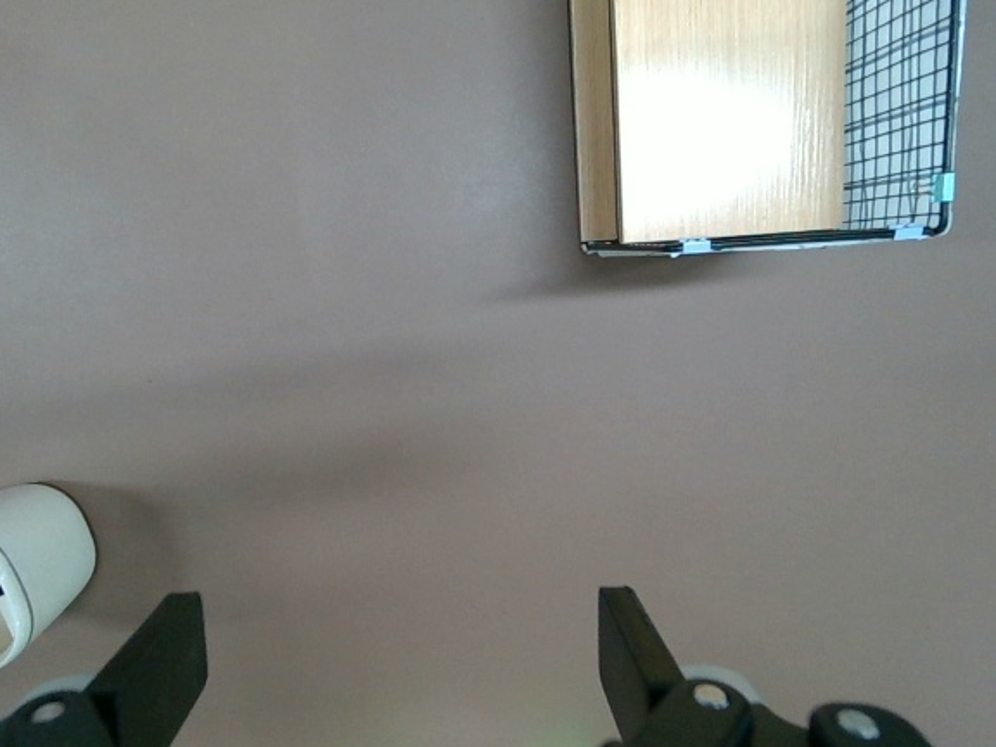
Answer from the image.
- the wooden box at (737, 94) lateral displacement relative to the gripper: Right by 202mm
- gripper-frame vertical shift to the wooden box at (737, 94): Up by 190mm
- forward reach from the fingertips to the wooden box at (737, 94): 319mm
